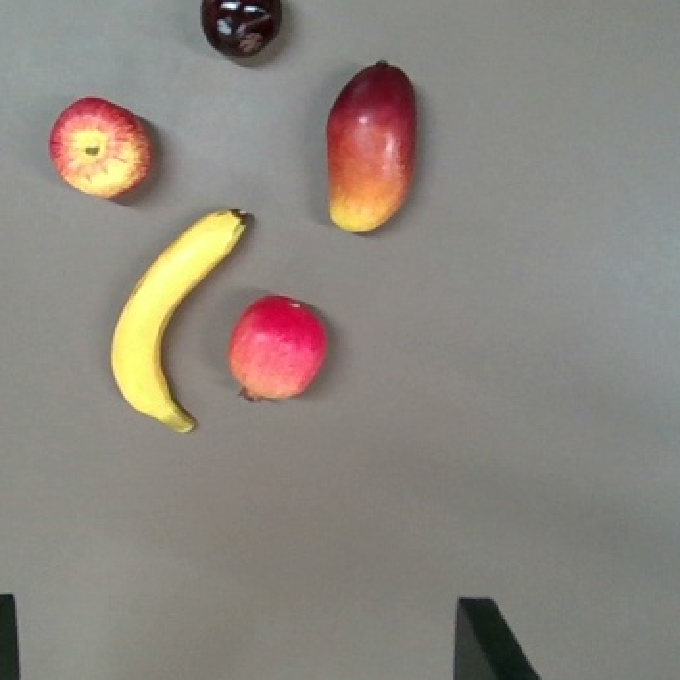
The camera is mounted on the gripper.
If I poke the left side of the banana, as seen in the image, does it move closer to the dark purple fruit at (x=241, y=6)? Yes.
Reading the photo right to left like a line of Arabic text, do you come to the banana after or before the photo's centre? After.
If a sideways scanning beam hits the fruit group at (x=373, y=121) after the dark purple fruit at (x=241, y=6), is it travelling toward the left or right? Right.
